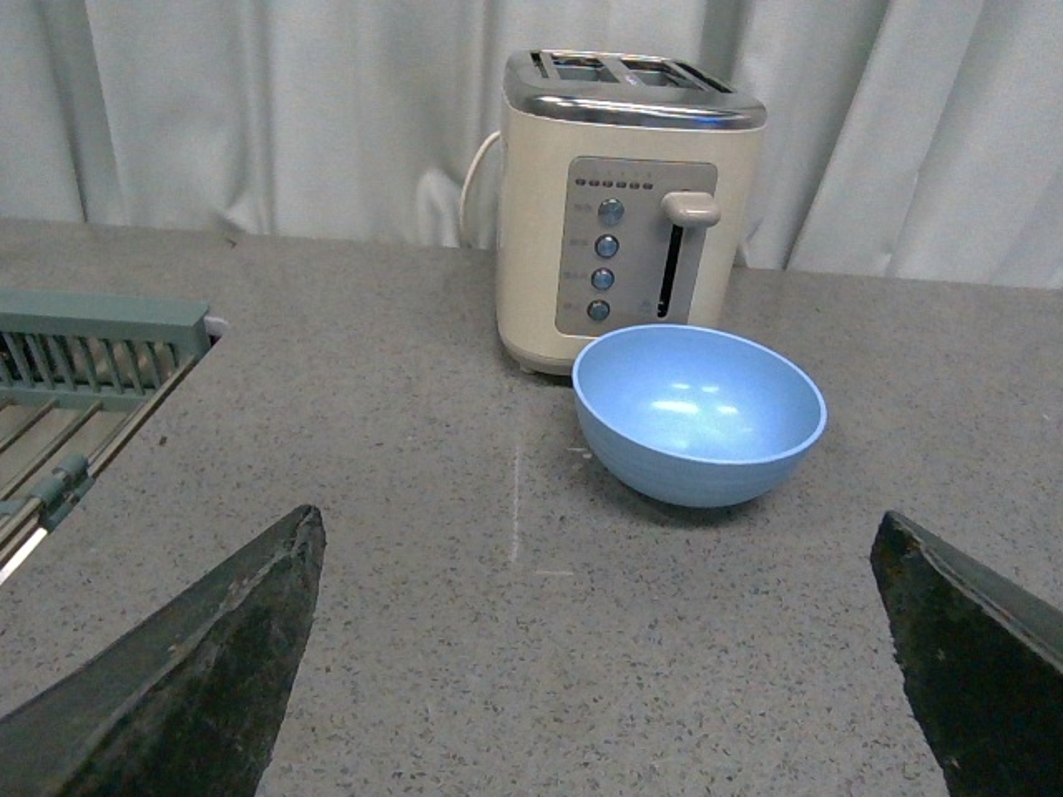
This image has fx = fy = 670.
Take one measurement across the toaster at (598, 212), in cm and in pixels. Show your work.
Actual size ≈ 14.9 cm
Endpoints: (498, 209), (741, 218)
Apparent size = sqrt((741 - 498)^2 + (218 - 209)^2) = 243 px
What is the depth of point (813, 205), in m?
0.644
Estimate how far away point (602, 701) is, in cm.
26.3
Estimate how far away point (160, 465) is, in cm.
37.2
